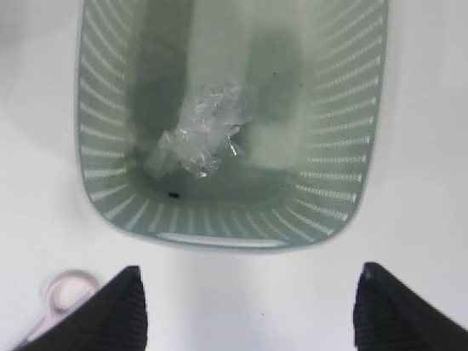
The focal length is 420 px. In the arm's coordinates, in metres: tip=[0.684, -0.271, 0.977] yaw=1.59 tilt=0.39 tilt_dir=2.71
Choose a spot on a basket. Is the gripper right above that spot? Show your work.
Basket: pixel (227, 239)
Going straight down, the gripper lands at: (203, 209)
Gap right in the picture ≈ 0.010 m
Gap up in the picture ≈ -0.012 m
Picture right, in the arm's axes = (cos(yaw), sin(yaw)) = (cos(1.59), sin(1.59)) = (-0.019, 1.000)
Picture up, in the arm's axes = (-sin(yaw), cos(yaw)) = (-1.000, -0.019)
Move = gap right * picture right + gap up * picture up = 0.010 * (-0.019, 1.000) + (-0.012) * (-1.000, -0.019) = (0.012, 0.010) m
Target = tip + move = (0.684, -0.271) + (0.012, 0.010) = (0.696, -0.261) m
Distance to move = sqrt(0.012^2 + 0.010^2) = 0.016 m
Lined up (within 0.02 m)? 0.016 < 0.02, so yes
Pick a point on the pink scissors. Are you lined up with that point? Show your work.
Pink scissors: pixel (60, 298)
Going straight down, the gripper lands at: (203, 209)
Gap right in the picture ≈ -0.093 m
Gap up in the picture ≈ -0.059 m
Picture right, in the arm's axes = (cos(yaw), sin(yaw)) = (cos(1.59), sin(1.59)) = (-0.019, 1.000)
Picture up, in the arm's axes = (-sin(yaw), cos(yaw)) = (-1.000, -0.019)
Move = gap right * picture right + gap up * picture up = -0.093 * (-0.019, 1.000) + (-0.059) * (-1.000, -0.019) = (0.061, -0.092) m
Target = tip + move = (0.684, -0.271) + (0.061, -0.092) = (0.745, -0.363) m
Distance to move = sqrt(0.061^2 + (-0.092)^2) = 0.110 m
Lined up (within 0.02 m)? 0.110 >= 0.02, so no
